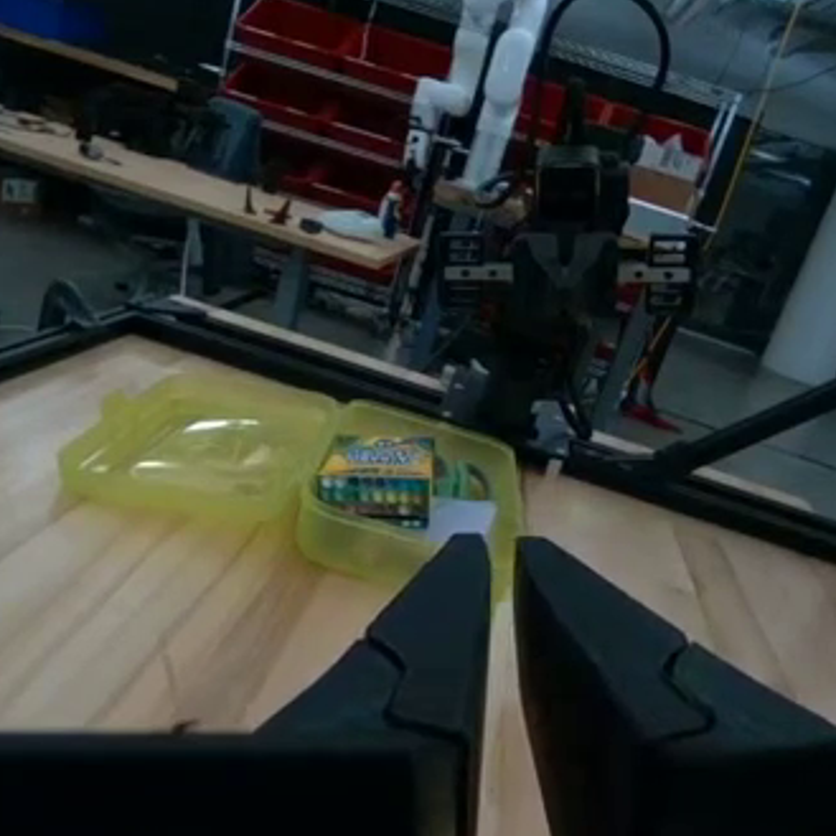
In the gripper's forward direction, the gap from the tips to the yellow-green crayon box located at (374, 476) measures 402 mm.
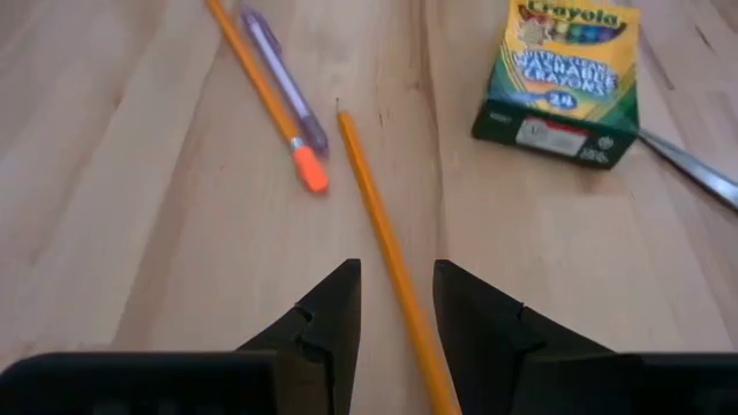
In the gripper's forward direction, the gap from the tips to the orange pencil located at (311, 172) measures 82 mm.
